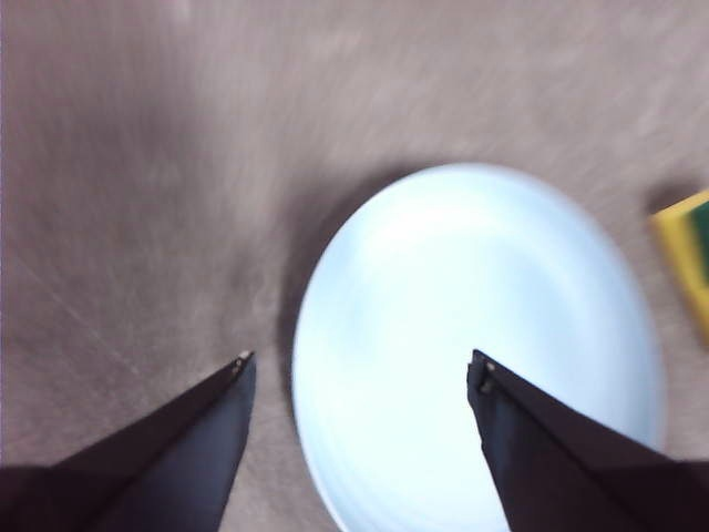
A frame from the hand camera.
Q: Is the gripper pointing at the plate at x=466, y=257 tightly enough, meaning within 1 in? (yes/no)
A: No.
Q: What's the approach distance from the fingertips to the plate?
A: About 5.7 in.
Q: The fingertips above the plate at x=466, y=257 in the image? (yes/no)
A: No.
